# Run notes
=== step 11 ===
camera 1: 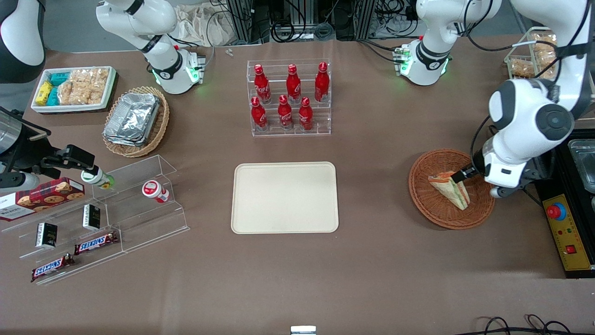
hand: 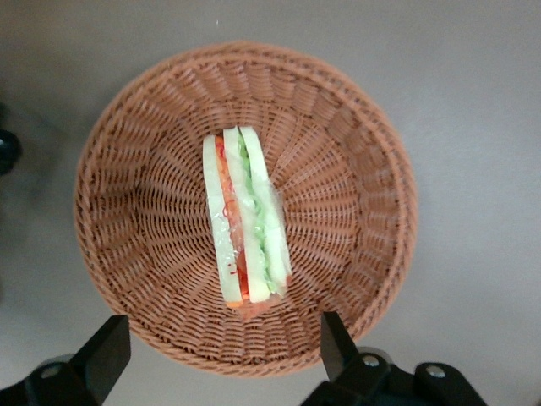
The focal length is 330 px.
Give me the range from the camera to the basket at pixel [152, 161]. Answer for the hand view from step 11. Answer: 31.0 centimetres or so.
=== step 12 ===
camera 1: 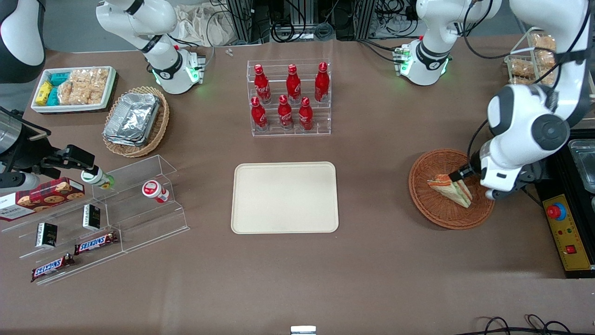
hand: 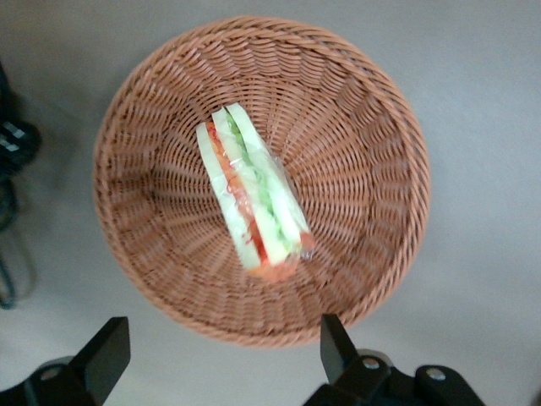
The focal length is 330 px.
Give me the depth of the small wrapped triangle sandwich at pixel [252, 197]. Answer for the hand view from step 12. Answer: About 23.1 centimetres.
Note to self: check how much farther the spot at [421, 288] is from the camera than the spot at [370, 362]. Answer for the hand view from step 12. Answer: That's about 24.7 centimetres.
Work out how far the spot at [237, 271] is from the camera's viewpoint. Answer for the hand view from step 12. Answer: 34.8 centimetres or so.
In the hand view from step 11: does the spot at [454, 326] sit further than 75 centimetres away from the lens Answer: No.
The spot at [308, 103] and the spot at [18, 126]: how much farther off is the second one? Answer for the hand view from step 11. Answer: The spot at [18, 126] sits 4.4 centimetres further back.
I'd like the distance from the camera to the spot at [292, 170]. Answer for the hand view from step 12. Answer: Approximately 31.0 centimetres.
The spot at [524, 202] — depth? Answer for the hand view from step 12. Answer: Looks like 31.7 centimetres.
